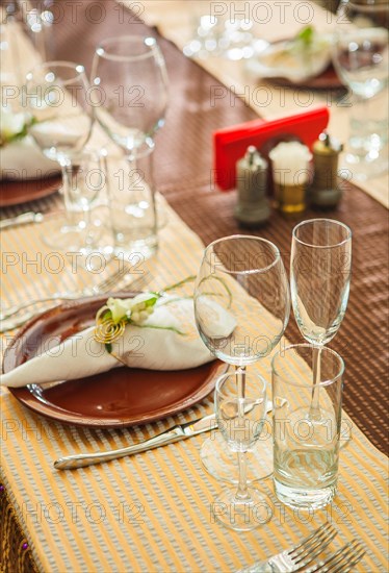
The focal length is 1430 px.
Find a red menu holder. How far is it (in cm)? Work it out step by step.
Location: (259, 138)
Endpoints: (214, 159), (328, 111)
Size in pixels = √((328 − 214)² + (159 − 111)²) = 124 px
Actual size ≈ 14.1 cm
Distance from the camera = focal length × actual size ÷ size in pixels = 1430 × 14.1 ÷ 124 = 162.6 cm
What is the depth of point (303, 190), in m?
1.609
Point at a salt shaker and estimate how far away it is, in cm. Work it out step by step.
Location: (252, 189)
Endpoints: (252, 145), (253, 226)
Size in pixels = √((253 − 252)² + (226 − 145)²) = 81 px
Actual size ≈ 9.0 cm
Distance from the camera = focal length × actual size ÷ size in pixels = 1430 × 9.0 ÷ 81 = 158.9 cm
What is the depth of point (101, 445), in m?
1.244
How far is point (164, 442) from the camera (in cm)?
124.0
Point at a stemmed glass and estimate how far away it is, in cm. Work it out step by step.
Location: (239, 321)
Endpoints: (229, 479), (243, 235)
Size in pixels = √((243 − 229)² + (479 − 235)²) = 244 px
Actual size ≈ 19.2 cm
Distance from the camera = focal length × actual size ÷ size in pixels = 1430 × 19.2 ÷ 244 = 112.5 cm
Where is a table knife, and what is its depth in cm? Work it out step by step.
Location: (141, 446)
Endpoints: (56, 469), (270, 406)
Size in pixels = √((270 − 56)² + (469 − 406)²) = 223 px
Actual size ≈ 19.4 cm
Distance from the camera = focal length × actual size ÷ size in pixels = 1430 × 19.4 ÷ 223 = 124.4 cm
